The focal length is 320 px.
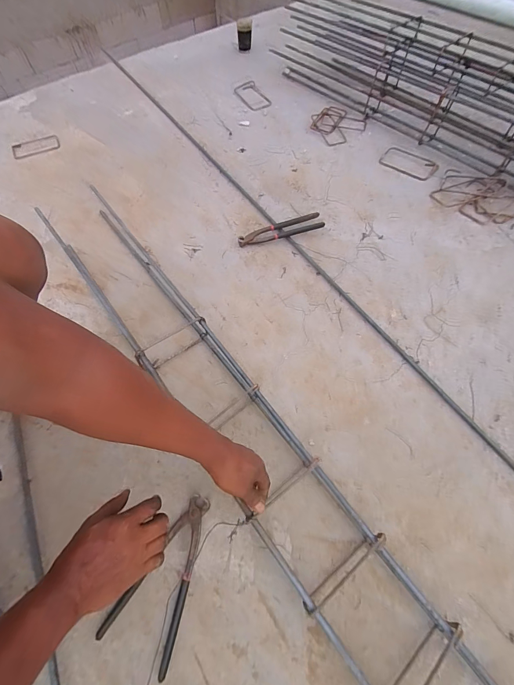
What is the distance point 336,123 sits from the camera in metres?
1.09

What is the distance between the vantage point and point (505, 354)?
0.68 m

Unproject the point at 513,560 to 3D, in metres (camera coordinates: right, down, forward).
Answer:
(0.394, 0.331, 0.539)

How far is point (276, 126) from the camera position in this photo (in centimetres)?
110.8

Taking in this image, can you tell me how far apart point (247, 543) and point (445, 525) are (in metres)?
0.32

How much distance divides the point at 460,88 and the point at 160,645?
1.49 meters

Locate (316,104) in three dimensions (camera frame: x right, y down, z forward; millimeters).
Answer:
(223, -919, 1172)

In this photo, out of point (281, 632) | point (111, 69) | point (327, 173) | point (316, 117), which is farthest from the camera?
point (111, 69)

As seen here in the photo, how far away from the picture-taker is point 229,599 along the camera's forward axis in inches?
20.30

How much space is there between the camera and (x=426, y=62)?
3.180 ft

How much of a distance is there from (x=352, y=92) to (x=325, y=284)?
0.93 metres

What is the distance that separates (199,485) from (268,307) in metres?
0.39

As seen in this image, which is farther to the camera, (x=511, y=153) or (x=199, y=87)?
(x=199, y=87)

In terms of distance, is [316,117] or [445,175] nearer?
[445,175]

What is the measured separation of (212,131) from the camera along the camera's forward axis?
112.6 cm

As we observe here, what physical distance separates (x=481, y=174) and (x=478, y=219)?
6.49 inches

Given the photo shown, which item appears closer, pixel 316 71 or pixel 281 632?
pixel 281 632

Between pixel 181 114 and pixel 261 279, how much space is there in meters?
0.95

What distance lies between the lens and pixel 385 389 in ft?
2.15

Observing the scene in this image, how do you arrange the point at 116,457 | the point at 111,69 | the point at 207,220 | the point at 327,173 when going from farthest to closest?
the point at 111,69 > the point at 327,173 > the point at 207,220 > the point at 116,457

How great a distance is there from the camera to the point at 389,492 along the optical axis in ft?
1.88

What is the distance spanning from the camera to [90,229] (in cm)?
88.0

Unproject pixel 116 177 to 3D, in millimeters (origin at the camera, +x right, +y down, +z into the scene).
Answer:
(-466, -552, 1002)
